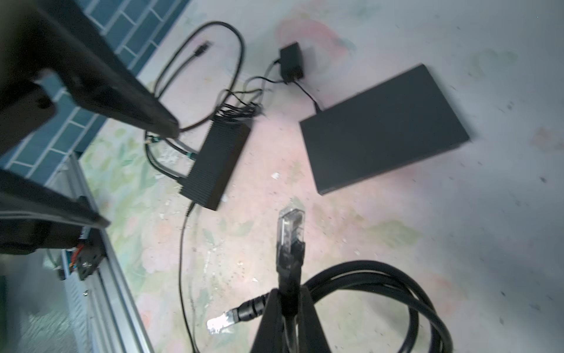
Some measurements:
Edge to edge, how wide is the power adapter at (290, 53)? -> 3.8 cm
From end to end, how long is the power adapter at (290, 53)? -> 5.9 cm
